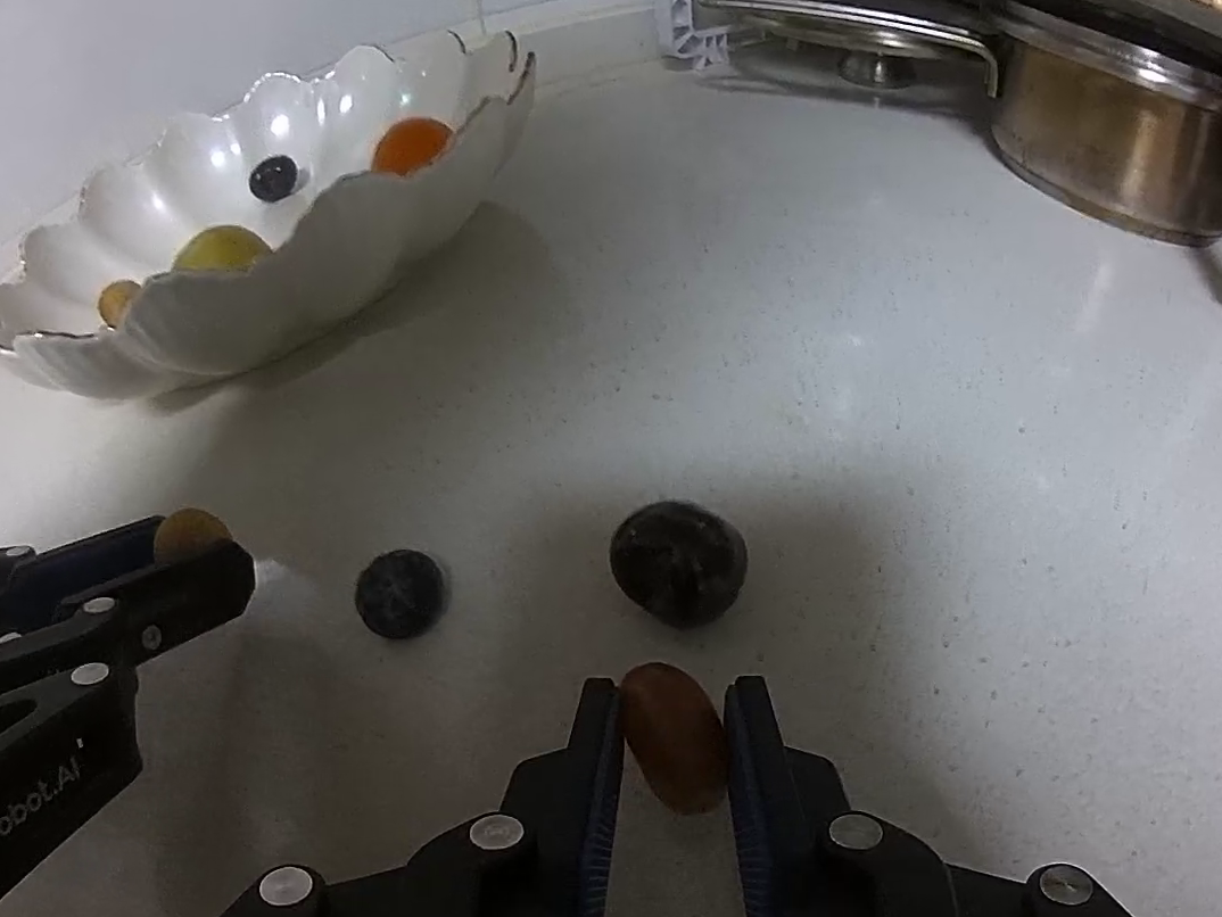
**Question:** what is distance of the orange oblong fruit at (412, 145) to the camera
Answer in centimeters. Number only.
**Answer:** 25.3

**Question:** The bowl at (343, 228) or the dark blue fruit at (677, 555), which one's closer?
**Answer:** dark blue fruit

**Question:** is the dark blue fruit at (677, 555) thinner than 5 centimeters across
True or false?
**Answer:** true

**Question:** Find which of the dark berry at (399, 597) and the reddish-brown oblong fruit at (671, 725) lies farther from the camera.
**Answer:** dark berry

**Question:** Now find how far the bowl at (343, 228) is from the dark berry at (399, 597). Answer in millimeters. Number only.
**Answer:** 117

